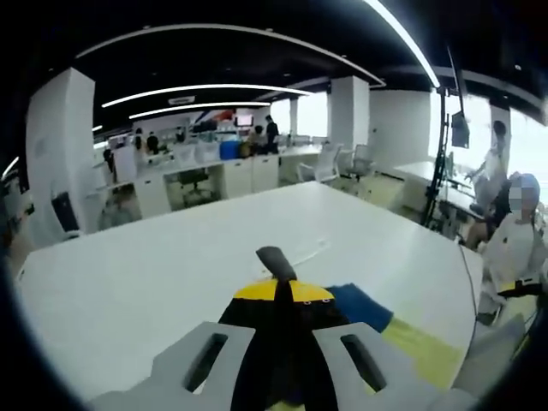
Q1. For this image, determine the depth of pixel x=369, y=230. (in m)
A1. 0.668 meters

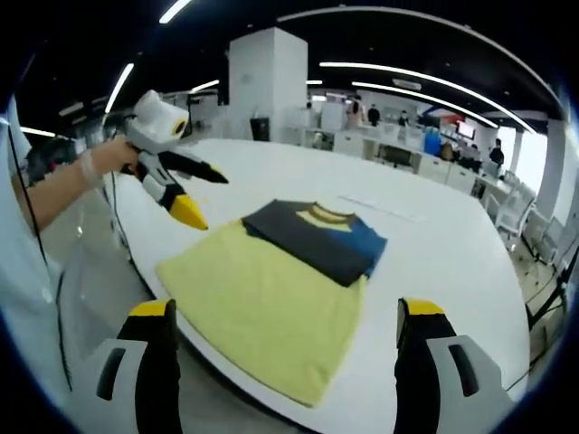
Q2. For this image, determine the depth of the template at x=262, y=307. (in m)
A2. 0.275 meters

